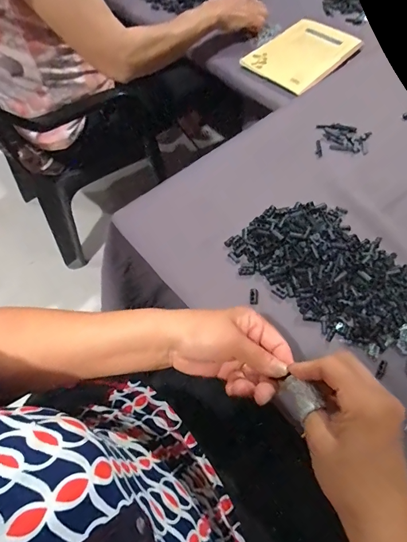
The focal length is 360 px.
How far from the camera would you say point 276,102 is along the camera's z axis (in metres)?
0.64

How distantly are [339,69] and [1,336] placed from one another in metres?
0.72

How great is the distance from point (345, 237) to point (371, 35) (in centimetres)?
55.4

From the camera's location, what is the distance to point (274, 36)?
0.74 metres

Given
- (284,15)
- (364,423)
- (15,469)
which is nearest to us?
(15,469)

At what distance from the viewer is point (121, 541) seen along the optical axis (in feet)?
0.73

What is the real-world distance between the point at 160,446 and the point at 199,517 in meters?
0.09

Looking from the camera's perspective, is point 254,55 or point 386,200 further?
point 254,55

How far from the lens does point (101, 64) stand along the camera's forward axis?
61.0 cm

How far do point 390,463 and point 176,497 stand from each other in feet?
0.64

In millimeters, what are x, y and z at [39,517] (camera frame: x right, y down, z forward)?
(-93, 139, 204)

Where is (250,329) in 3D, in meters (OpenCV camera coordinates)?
(0.045, 0.056, 0.342)

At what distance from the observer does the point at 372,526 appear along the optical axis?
0.733ft

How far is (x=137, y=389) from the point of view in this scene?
480mm

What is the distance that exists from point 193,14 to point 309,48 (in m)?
0.24

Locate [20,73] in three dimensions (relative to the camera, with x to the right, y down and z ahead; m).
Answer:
(-0.338, -0.365, 0.666)

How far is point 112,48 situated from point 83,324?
476 mm

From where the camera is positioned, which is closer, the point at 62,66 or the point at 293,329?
the point at 293,329

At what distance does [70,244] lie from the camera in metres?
1.04

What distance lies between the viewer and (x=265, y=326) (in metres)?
0.34

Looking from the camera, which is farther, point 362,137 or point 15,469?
point 362,137

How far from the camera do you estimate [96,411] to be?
1.415 ft

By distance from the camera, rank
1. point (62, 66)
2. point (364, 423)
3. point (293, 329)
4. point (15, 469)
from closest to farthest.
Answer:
point (15, 469)
point (364, 423)
point (293, 329)
point (62, 66)
